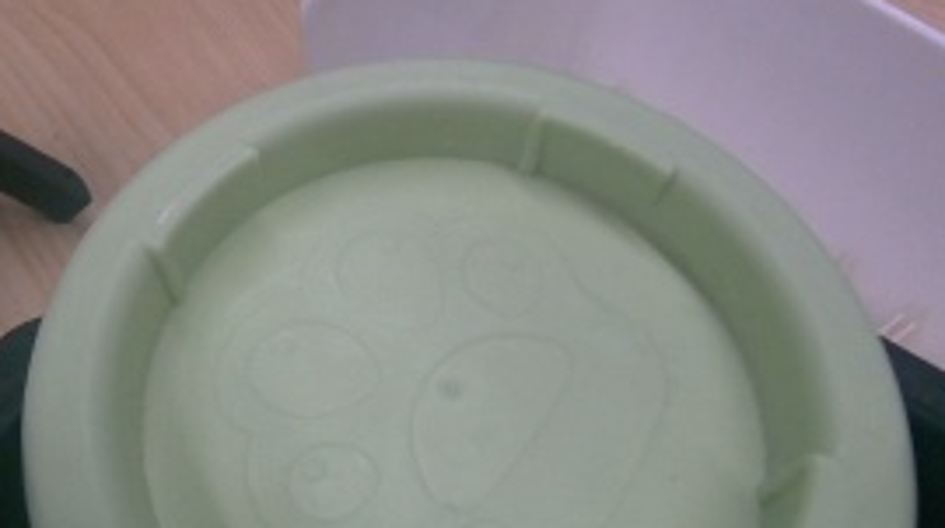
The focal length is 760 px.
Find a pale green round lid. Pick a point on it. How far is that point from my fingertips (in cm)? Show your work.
Where the fingertips would meet: pixel (422, 334), depth ~ 11.2 cm
Pale green round lid: pixel (470, 445), depth ~ 7.0 cm
Forward = object depth - fingertip depth = 7.0 - 11.2 = -4.2 cm
Right of the fingertips ~ 0.1 cm
Down from the fingertips ~ 0.8 cm
Total distance = sqrt(forward**2 + right**2 + down**2) = sqrt((-4.2)**2 + 0.1**2 + 0.8**2) = 4.3 cm
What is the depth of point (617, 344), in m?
0.07
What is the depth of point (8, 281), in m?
0.27
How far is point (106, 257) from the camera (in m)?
0.07
